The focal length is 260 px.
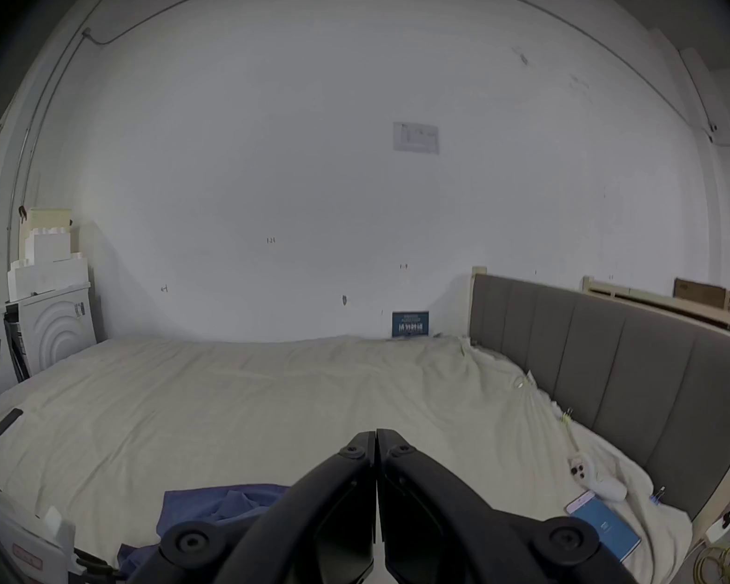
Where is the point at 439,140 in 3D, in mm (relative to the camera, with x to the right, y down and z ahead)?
(352, -750, 1137)

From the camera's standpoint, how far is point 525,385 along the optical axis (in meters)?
0.604

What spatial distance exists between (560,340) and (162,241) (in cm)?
171.7

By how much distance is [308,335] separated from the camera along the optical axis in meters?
1.227

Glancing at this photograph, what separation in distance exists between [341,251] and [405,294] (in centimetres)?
35.9

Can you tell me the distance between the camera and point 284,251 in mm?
1177

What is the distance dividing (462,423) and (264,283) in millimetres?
1025

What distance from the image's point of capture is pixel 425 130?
1.128 meters

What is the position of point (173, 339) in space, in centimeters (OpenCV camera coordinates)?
(-98.9, 21.9, 112.2)

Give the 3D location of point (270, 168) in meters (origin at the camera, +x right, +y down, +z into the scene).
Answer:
(-0.446, -0.586, 1.123)

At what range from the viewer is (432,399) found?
61.2cm

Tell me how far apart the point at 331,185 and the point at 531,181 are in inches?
41.27

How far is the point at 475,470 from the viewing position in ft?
1.201

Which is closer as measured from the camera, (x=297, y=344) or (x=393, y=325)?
(x=297, y=344)

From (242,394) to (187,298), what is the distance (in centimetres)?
81.6

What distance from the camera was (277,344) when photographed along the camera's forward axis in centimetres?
111.4

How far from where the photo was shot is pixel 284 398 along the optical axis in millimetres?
646

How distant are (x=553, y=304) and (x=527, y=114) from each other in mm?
1272

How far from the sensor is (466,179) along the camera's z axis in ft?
3.824

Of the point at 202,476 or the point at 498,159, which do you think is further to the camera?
the point at 498,159

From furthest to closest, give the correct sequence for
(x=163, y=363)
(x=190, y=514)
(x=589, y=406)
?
(x=163, y=363)
(x=589, y=406)
(x=190, y=514)

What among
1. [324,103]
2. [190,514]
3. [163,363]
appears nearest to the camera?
[190,514]

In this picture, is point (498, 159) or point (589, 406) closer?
point (589, 406)
